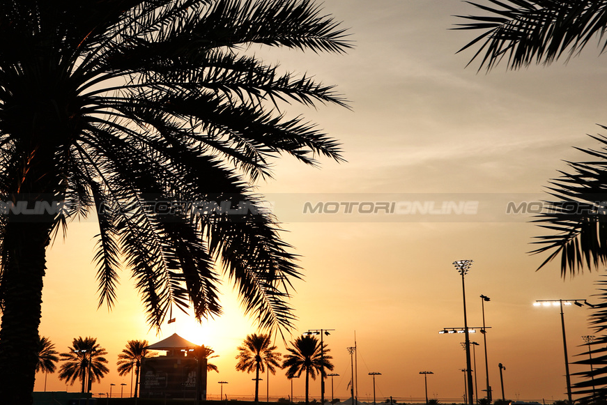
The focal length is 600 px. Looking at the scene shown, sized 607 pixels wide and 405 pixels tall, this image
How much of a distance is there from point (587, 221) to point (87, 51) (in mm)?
8027

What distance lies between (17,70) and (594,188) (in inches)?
321

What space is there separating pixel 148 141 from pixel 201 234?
6.28 ft

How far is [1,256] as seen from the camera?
34.4 ft

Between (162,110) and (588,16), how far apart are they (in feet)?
23.5

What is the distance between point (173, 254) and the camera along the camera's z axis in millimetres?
10835

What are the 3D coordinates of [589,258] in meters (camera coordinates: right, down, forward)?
(1.92, 0.38, 4.11)

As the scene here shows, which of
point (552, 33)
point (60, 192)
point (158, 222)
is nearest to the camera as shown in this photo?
point (552, 33)

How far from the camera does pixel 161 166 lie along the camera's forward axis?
10571 millimetres

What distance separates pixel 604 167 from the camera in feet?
13.3

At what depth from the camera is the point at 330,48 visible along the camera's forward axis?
10.6 metres

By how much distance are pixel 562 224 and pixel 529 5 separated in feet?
5.21

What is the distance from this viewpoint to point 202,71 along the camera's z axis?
10.0 metres

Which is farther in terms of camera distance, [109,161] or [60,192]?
[109,161]

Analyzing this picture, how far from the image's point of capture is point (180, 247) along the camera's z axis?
10.7 meters

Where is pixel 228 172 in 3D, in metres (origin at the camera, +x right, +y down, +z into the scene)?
(-1.31, -0.52, 10.47)

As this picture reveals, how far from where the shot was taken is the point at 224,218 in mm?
10248

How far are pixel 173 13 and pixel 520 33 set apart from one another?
24.1 ft

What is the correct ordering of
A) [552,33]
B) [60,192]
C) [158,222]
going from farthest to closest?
1. [158,222]
2. [60,192]
3. [552,33]

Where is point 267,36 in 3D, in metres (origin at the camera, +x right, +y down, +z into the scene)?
(-0.60, -2.74, 9.98)

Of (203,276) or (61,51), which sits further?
(203,276)

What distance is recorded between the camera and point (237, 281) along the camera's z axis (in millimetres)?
10502

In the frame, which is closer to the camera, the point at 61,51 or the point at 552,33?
the point at 552,33
